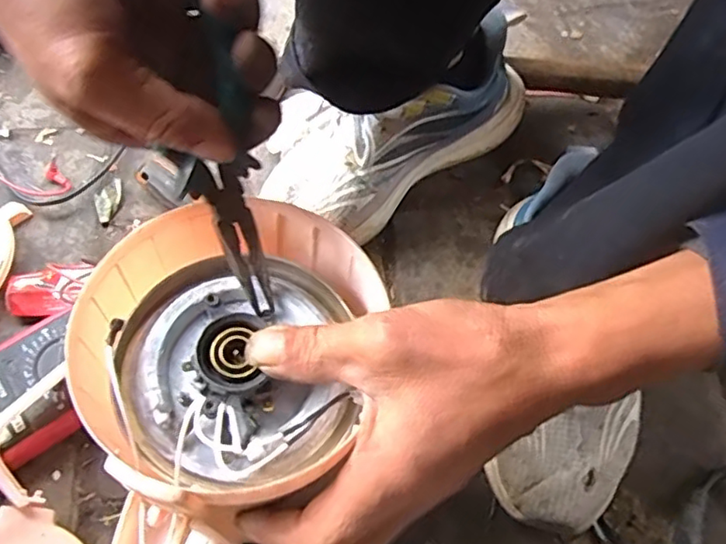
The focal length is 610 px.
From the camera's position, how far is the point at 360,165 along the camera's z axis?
0.480 meters

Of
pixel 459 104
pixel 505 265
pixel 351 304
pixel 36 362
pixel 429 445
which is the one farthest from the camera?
pixel 459 104

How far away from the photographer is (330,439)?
28.3 cm

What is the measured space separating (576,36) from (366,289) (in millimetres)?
550

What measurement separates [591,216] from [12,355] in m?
0.404

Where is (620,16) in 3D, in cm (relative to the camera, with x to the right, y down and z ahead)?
(29.0, -29.3, 74.2)

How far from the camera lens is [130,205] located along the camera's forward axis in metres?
0.547

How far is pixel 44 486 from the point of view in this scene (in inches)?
16.51

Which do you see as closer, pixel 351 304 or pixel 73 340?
pixel 73 340

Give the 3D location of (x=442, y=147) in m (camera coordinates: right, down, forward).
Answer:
(0.065, -0.107, 0.533)

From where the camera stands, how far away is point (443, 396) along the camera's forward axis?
0.237 meters

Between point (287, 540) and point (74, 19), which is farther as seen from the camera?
point (287, 540)

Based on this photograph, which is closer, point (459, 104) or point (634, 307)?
point (634, 307)

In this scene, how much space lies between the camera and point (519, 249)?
36.3cm

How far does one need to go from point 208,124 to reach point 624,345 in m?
0.183

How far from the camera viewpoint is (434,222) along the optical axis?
57.1cm

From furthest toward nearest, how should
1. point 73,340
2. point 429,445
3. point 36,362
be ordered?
1. point 36,362
2. point 73,340
3. point 429,445

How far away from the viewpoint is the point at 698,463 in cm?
49.0

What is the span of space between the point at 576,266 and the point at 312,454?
6.06 inches

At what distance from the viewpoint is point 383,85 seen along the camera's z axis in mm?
405

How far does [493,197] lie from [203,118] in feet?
1.312

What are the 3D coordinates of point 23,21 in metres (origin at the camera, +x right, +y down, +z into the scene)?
(-0.123, -0.091, 0.207)

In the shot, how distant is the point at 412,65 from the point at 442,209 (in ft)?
0.651
